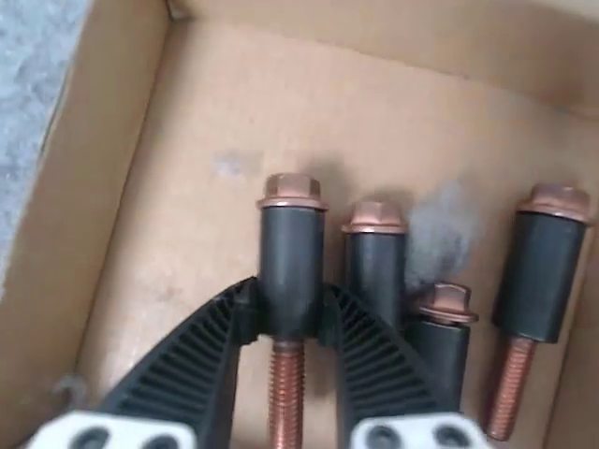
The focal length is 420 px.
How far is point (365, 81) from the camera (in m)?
0.141
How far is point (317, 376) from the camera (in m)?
0.133
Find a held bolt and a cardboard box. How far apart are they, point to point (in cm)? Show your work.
Held bolt: pixel (286, 393), depth ≈ 11.0 cm
Cardboard box: pixel (188, 140), depth ≈ 14.1 cm
Difference across the image ≈ 8.0 cm
Depth difference = 14.1 - 11.0 = 3.1 cm
Total distance = √(difference across the image² + depth difference²) = √(8.0² + 3.1²) = 8.6 cm
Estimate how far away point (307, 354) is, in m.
0.134
